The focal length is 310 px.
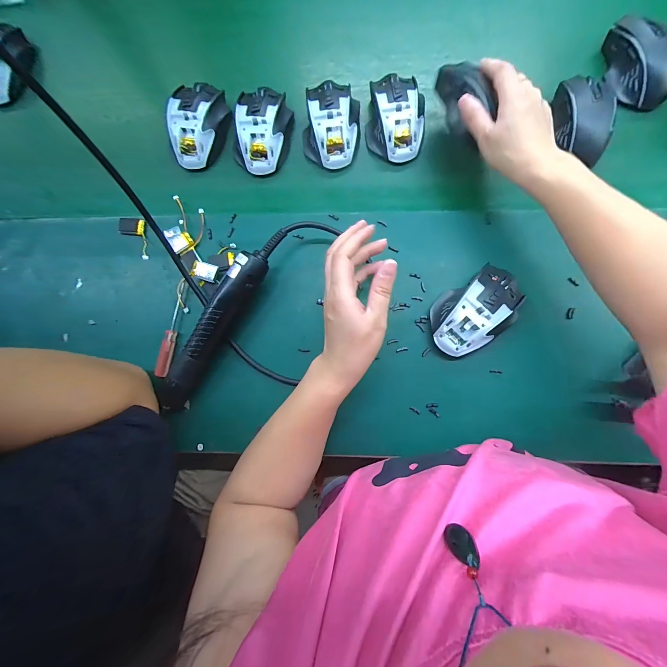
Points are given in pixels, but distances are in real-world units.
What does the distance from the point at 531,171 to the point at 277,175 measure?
295mm

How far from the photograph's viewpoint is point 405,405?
1.172 ft

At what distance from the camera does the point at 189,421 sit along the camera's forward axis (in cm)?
35.7

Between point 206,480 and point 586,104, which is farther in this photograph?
point 206,480

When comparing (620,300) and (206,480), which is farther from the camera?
(206,480)

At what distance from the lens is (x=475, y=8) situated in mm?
430

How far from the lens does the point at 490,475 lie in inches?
9.15

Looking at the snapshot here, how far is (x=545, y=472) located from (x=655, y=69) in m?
0.50

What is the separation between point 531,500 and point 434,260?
265 millimetres

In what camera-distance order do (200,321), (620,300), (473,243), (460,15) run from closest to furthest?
(620,300)
(200,321)
(473,243)
(460,15)

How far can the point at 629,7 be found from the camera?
0.42 meters

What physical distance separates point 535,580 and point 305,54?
62.1 cm

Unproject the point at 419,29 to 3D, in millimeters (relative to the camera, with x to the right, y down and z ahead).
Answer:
(121, -428, 431)

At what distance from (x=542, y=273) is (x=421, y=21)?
39.4cm

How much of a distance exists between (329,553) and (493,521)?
11.3 centimetres

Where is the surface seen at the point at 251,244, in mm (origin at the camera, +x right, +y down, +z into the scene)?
(-103, -111, 383)

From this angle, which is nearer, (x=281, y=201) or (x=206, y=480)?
(x=281, y=201)

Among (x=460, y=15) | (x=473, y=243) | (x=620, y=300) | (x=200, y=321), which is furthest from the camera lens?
(x=460, y=15)

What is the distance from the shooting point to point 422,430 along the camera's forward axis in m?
0.35

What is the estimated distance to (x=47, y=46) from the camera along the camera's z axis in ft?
1.49

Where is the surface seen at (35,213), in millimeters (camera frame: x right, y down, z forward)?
(-396, -159, 406)

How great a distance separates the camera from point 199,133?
39.9 centimetres

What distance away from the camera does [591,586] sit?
5.86 inches
